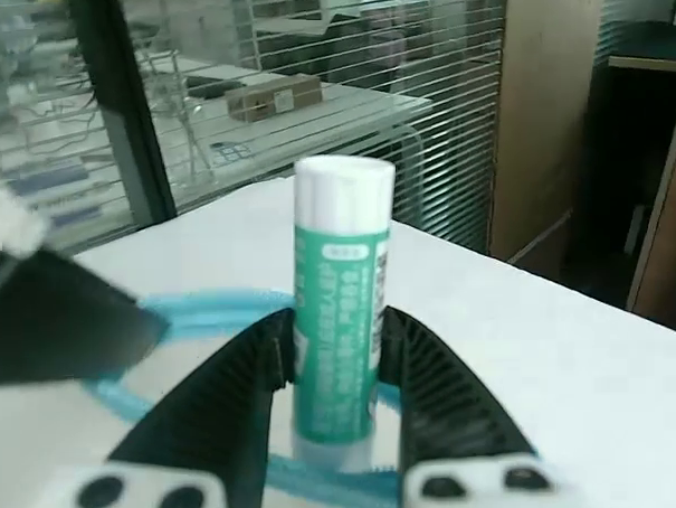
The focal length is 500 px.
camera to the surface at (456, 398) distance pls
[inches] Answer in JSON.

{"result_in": 3.9}

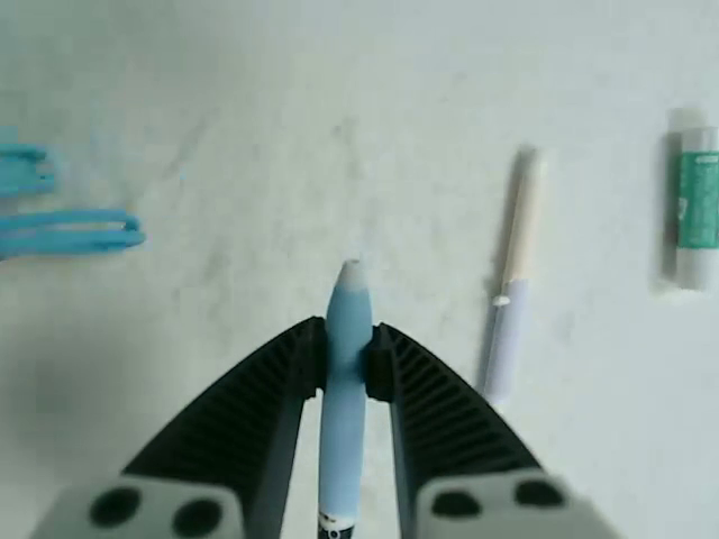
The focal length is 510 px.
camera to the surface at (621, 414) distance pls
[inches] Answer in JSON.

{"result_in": 11.0}

